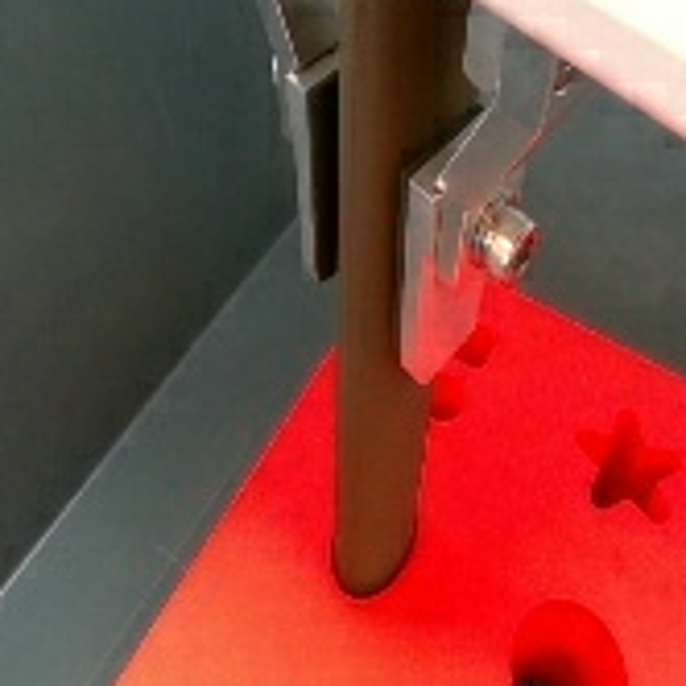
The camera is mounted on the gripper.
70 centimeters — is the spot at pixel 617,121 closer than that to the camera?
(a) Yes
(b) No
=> (a) Yes
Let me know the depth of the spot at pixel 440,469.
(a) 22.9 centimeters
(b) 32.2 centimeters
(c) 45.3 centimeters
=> (a) 22.9 centimeters
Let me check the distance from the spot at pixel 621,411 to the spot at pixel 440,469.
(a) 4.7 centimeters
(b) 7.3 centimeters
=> (b) 7.3 centimeters
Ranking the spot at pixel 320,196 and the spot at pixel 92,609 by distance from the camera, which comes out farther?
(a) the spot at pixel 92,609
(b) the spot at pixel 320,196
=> (a) the spot at pixel 92,609
